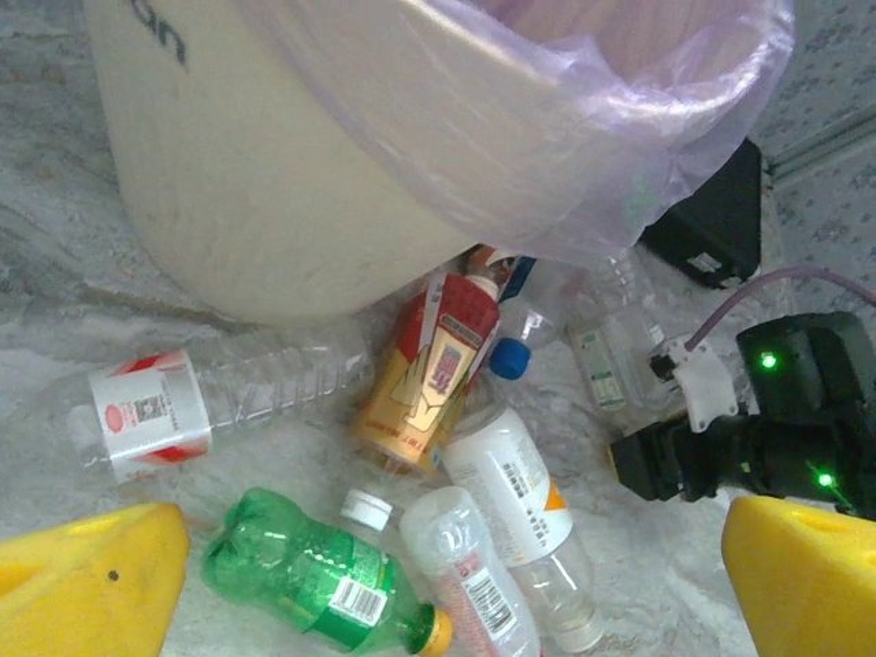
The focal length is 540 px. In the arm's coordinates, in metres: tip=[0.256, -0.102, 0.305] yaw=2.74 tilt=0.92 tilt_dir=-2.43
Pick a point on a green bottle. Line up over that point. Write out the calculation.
Green bottle: pixel (308, 575)
Where the gripper would land: (228, 522)
Gap right in the picture ~ 0.043 m
Gap up in the picture ~ -0.027 m
Picture right, in the arm's axes = (cos(yaw), sin(yaw)) = (cos(2.74), sin(2.74)) = (-0.920, 0.391)
Picture up, in the arm's axes = (-sin(yaw), cos(yaw)) = (-0.391, -0.920)
Move = gap right * picture right + gap up * picture up = 0.043 * (-0.920, 0.391) + (-0.027) * (-0.391, -0.920) = (-0.029, 0.042) m
New position = tip + move = (0.256, -0.102) + (-0.029, 0.042) = (0.227, -0.060) m
Distance to move = sqrt((-0.029)**2 + 0.042**2) = 0.051 m
Lined up before the move (within 0.02 m)? 0.051 >= 0.02, so no
